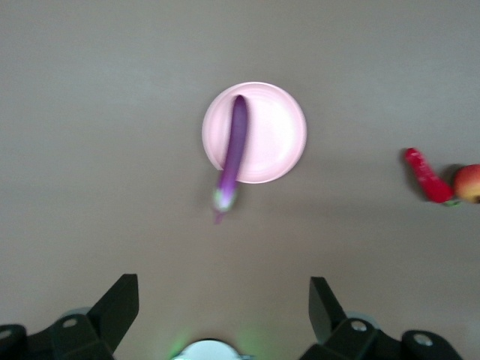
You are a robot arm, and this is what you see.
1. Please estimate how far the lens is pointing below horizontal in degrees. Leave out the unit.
78
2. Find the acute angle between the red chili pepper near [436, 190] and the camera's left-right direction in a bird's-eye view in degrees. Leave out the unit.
45
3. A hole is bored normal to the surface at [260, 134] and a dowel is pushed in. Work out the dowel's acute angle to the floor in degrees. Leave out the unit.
89
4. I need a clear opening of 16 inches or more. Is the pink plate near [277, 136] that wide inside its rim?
no
